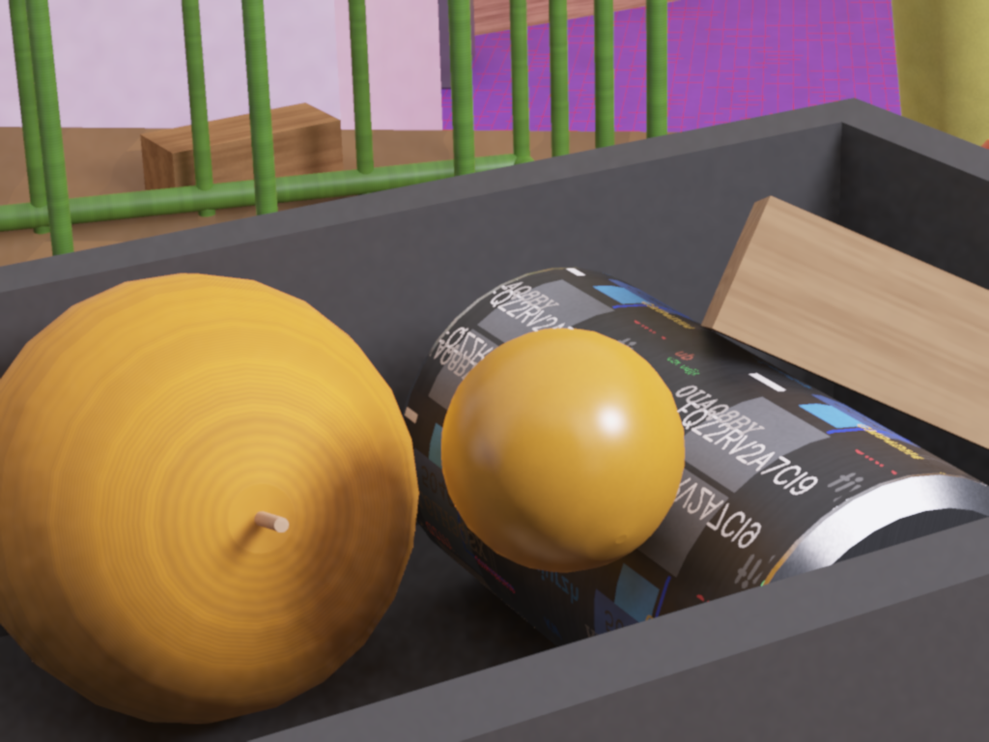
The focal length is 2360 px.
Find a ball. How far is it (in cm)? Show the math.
Pixel: (562, 450)
Endpoints: (441, 450), (684, 450)
Size in pixels = 684 - 441 = 243 px
Real size ≈ 3.9 cm
Distance = focal length * real size / size in pixels = 2360 * 3.9 / 243 = 37.9 cm
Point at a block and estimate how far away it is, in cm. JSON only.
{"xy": [295, 148], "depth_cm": 73.6}
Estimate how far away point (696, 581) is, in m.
0.38
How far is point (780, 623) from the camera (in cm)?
32.1
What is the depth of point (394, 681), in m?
0.45
